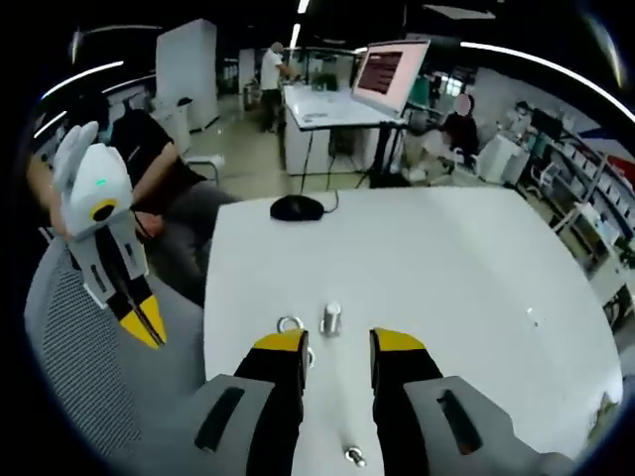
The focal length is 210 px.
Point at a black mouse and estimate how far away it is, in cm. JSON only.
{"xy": [292, 207], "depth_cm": 43.3}
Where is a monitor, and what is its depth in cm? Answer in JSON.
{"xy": [387, 74], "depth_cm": 47.9}
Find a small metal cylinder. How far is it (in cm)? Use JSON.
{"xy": [331, 321], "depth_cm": 24.4}
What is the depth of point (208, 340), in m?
0.242
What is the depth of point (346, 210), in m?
0.472
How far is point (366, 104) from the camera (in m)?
0.590
